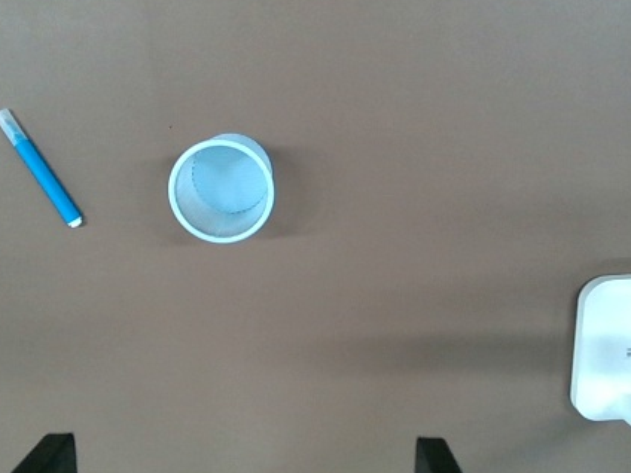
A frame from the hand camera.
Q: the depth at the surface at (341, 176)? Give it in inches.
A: 22.9 in
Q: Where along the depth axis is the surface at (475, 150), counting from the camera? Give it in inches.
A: 22.8 in
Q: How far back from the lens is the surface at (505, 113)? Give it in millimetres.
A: 570 mm
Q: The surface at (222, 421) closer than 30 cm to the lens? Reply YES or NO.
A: NO
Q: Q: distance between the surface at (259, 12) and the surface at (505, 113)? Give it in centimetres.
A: 25.5 cm
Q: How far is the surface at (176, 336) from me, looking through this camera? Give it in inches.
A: 24.5 in
